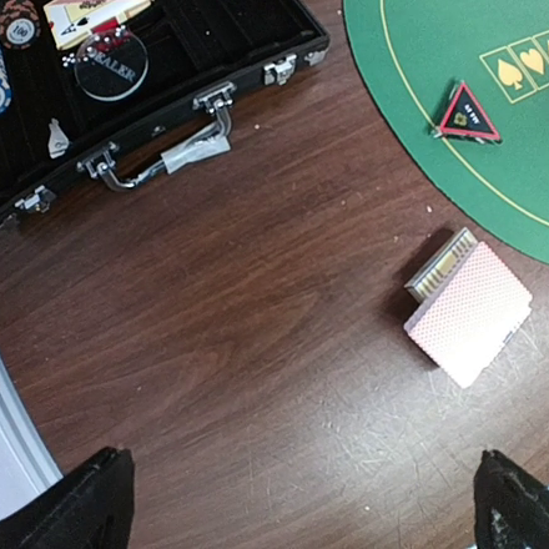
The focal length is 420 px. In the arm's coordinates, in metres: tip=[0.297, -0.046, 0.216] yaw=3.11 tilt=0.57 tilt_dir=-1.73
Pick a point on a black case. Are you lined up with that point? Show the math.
Black case: pixel (217, 49)
Spot straight below the gripper: (276, 374)
Error right in the picture ≈ -0.053 m
Error up in the picture ≈ 0.250 m
Picture right, in the arm's axes = (cos(yaw), sin(yaw)) = (cos(3.11), sin(3.11)) = (-1.000, 0.032)
Picture up, in the arm's axes = (-sin(yaw), cos(yaw)) = (-0.032, -1.000)
Move = error right × picture right + error up × picture up = -0.053 × (-1.000, 0.032) + 0.250 × (-0.032, -1.000) = (0.045, -0.252) m
Goal = tip + move = (0.297, -0.046) + (0.045, -0.252) = (0.342, -0.298) m
Length of the move = √(0.045² + (-0.252)²) = 0.256 m
Lined up (within 0.02 m)? 0.256 ≥ 0.02, so no
